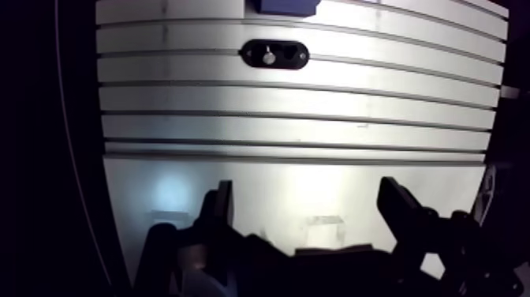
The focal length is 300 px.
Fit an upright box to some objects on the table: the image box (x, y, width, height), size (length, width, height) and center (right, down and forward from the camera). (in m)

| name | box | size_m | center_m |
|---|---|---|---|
| black oval connector plate | [239, 39, 71, 31] | [0.103, 0.043, 0.056] | [0.017, -0.140, 0.435] |

